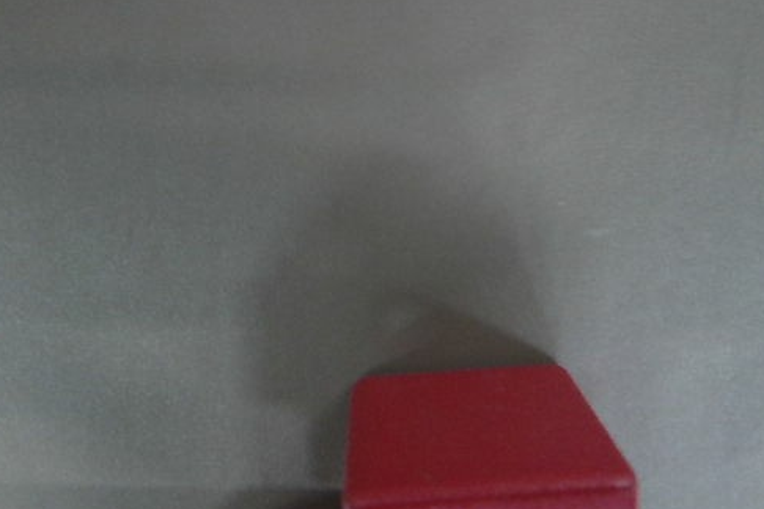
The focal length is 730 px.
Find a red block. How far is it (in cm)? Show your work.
Pixel: (489, 456)
Edge pixels: (349, 454), (620, 454)
Apparent span = 620 − 349 = 271 px
Real span ≈ 4.8 cm
Depth = focal length × real span ÷ apparent span = 730 × 4.8 ÷ 271 = 12.9 cm
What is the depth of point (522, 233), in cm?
16.8
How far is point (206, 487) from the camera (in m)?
0.171
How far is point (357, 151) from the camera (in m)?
0.163
